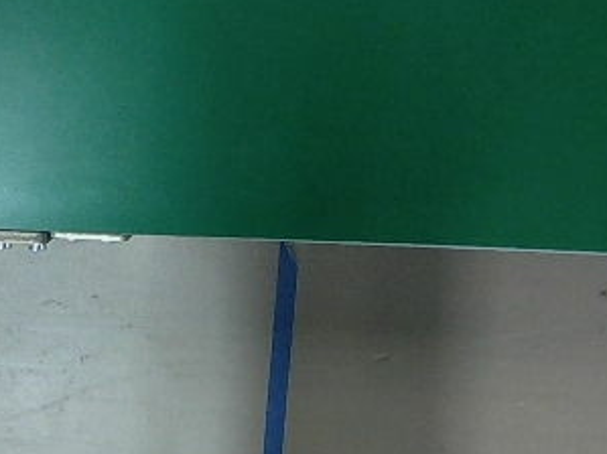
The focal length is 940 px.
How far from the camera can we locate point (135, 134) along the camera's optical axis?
38.8cm

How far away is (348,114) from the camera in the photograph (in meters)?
0.396

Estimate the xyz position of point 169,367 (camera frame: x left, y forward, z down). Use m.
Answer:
(0.068, 0.474, 0.072)

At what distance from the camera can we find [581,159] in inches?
16.05

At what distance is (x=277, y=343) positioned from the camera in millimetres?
477

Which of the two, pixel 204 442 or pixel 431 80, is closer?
pixel 431 80

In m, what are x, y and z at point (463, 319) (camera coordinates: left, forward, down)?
(-0.081, 0.485, 0.047)

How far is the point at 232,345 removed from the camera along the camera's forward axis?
18.71 inches

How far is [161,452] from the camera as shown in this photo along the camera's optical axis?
0.480 m

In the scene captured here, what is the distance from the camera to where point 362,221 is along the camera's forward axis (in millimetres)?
402

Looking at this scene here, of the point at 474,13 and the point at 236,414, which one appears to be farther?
the point at 236,414

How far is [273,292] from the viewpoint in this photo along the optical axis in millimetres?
473

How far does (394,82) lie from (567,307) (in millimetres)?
167

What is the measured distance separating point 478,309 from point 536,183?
9.8cm

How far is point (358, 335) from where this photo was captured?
481 millimetres

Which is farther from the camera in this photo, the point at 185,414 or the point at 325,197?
the point at 185,414

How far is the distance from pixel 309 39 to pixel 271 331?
15.7 cm

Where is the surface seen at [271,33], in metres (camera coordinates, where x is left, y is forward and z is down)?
(0.014, 0.389, -0.079)

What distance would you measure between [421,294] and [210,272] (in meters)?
0.107

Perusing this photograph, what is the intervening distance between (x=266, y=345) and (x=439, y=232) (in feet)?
0.392

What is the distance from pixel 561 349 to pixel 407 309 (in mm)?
82
